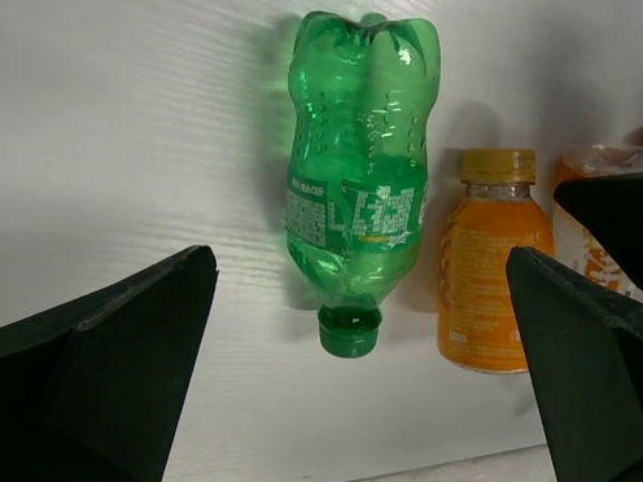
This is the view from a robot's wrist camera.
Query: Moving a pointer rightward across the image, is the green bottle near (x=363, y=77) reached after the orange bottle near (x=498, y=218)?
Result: no
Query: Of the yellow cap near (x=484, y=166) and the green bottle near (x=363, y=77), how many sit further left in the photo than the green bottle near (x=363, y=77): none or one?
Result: none
